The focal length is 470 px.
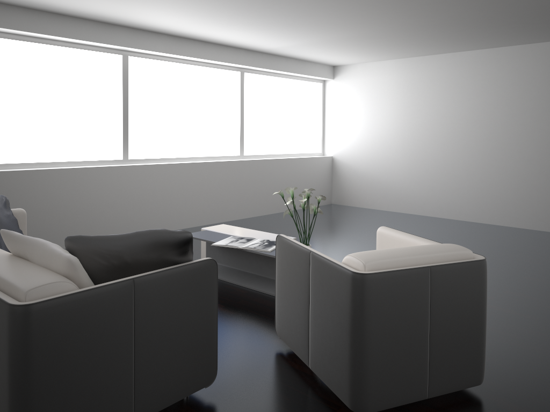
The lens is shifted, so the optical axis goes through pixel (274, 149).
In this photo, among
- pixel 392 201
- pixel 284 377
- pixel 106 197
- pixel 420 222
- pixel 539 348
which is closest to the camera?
pixel 284 377

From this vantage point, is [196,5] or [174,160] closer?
[196,5]

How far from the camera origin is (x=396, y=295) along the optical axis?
6.75 feet

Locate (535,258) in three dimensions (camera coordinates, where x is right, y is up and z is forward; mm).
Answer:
(2676, -1122, 4864)

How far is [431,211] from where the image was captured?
24.1ft

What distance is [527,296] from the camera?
3.68 metres

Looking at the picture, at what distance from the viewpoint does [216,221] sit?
664 centimetres

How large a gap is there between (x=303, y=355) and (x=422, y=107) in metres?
5.66

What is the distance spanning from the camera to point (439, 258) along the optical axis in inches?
87.3

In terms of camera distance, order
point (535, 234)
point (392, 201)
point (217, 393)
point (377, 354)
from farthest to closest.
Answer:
point (392, 201) > point (535, 234) > point (217, 393) > point (377, 354)

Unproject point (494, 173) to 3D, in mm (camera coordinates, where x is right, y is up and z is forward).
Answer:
(3104, -343, 6690)

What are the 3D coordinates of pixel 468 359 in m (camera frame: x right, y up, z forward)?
(0.91, -0.99, 2.23)

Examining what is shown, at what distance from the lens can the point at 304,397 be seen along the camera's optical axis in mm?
2245

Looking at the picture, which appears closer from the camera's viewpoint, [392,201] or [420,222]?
[420,222]

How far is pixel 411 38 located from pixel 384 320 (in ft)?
15.5

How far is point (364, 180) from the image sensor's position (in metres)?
8.15

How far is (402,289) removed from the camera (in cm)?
207

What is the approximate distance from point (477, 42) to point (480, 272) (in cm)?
480

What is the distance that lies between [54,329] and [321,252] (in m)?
3.63

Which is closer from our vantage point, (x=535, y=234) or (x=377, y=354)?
(x=377, y=354)

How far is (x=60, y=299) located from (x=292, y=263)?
1.25m

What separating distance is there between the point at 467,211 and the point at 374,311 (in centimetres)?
550

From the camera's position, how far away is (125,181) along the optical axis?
5.60m
